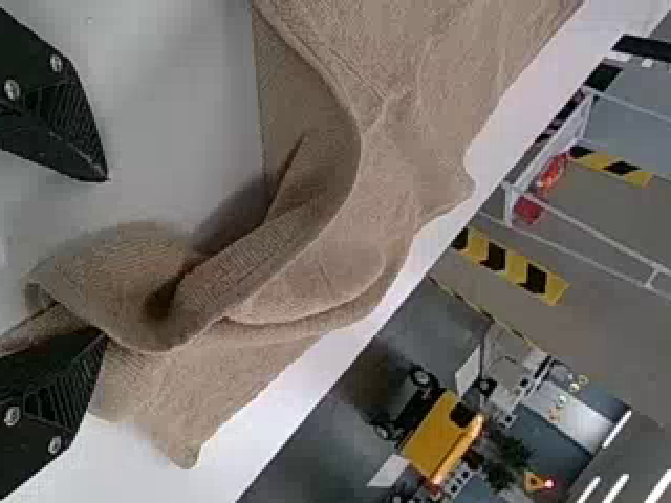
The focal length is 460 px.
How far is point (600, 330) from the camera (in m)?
1.84
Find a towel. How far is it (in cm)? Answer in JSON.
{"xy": [388, 72], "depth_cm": 29.1}
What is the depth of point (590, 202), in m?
2.00
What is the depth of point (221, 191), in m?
0.25
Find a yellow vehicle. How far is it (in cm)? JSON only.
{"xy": [435, 430], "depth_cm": 404.0}
